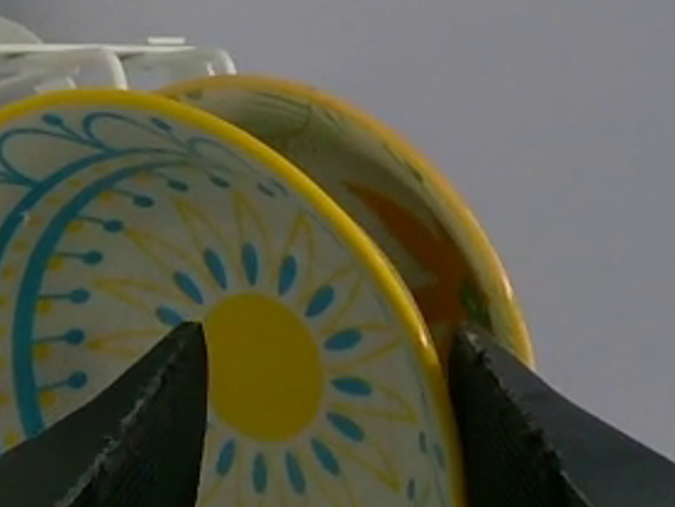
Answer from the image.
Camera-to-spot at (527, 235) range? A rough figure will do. approx. 415 mm
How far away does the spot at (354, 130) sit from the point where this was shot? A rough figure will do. approx. 166 mm
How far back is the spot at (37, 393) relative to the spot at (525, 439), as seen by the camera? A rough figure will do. approx. 109 mm
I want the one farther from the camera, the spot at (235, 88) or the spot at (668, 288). the spot at (668, 288)
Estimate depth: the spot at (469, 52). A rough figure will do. approx. 407 mm
